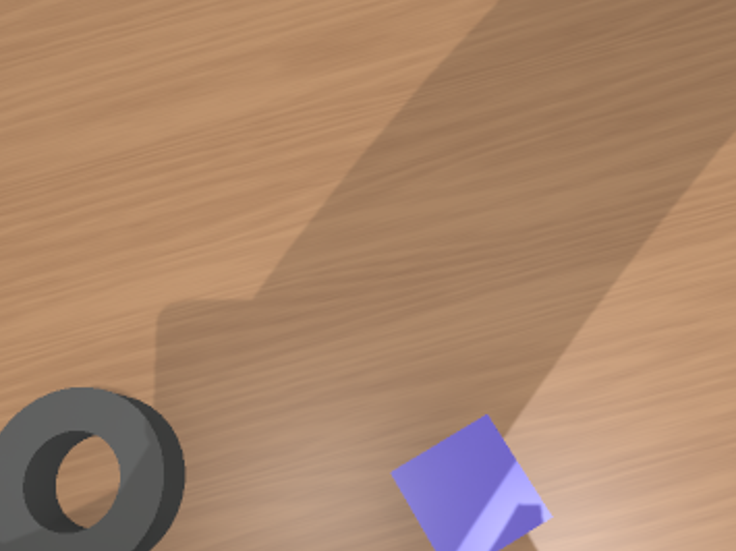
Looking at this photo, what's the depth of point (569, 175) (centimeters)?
24.0 centimeters.

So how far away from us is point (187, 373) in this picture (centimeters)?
22.9 centimeters.

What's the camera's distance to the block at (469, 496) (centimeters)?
18.7 centimeters.

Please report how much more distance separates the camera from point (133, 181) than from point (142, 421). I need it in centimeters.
4.9 centimeters.

